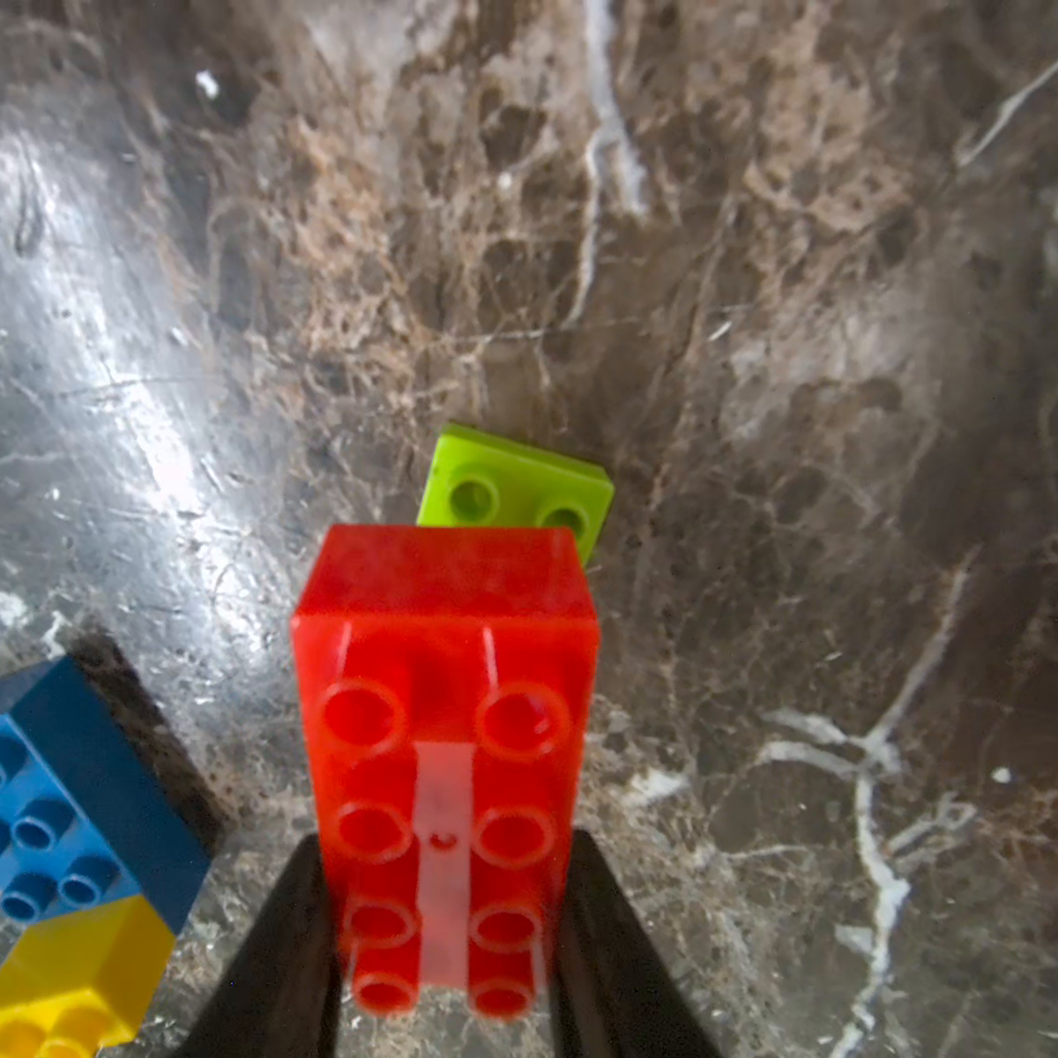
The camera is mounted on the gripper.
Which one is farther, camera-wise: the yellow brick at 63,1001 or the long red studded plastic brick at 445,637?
My answer is the yellow brick.
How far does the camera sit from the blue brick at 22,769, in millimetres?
Close to 119 millimetres.
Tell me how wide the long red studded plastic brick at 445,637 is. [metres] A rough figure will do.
About 0.03 metres across.
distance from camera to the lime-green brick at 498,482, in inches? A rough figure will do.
I'd say 4 inches.
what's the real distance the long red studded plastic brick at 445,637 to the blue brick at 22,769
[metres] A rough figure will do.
I get 0.11 metres.
